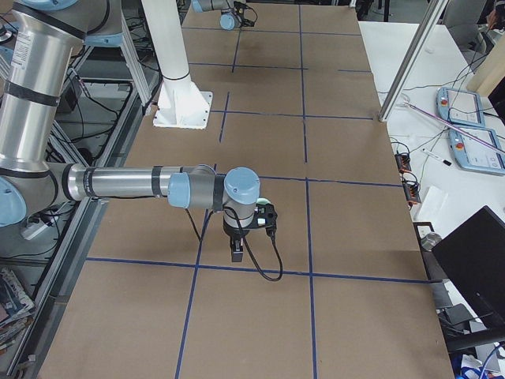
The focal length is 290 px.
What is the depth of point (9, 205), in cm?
55.4
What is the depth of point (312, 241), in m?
1.079
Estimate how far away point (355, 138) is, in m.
1.378
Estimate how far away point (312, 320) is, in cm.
92.2
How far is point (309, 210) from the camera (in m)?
1.152
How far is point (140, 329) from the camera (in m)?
0.908
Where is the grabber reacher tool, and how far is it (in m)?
(425, 112), 1.636 m
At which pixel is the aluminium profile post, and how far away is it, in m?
(434, 16), 1.020 m
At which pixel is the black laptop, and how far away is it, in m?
(473, 255), 0.825 m
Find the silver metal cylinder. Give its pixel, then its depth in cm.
(430, 240), 109.8 cm
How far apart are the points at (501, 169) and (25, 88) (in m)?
1.798
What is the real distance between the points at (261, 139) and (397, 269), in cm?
77.6
